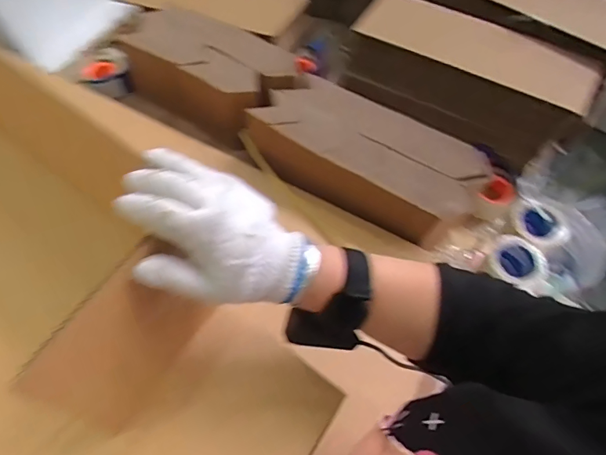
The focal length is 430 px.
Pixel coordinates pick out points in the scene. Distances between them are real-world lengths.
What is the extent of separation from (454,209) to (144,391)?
0.56 meters

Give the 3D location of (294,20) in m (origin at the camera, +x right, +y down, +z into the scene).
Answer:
(-0.023, -0.532, 1.092)

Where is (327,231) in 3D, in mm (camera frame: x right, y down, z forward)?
(42, 8, 755)

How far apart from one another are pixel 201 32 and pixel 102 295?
0.76 metres

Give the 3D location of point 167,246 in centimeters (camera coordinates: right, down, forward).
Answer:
(-10.3, 1.5, 32.0)

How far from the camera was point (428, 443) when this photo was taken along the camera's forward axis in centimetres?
26.5

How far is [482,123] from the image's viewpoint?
3.230 feet

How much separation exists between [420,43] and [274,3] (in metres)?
0.47

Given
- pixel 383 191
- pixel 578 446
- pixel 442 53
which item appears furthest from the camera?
pixel 442 53

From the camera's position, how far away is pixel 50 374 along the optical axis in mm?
284

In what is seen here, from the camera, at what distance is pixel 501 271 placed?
0.90 meters

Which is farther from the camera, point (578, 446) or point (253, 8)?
point (253, 8)

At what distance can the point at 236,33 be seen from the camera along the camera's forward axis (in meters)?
0.88

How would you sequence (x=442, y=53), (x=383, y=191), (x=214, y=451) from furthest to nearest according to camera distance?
(x=442, y=53) → (x=383, y=191) → (x=214, y=451)

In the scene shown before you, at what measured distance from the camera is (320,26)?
116.7 centimetres

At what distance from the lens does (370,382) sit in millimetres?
603

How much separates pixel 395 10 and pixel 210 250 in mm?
1249

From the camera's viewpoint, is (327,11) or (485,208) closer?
(485,208)

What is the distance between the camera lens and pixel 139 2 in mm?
1220

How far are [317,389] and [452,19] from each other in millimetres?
1094

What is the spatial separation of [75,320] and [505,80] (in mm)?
1171

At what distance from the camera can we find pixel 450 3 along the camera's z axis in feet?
3.70
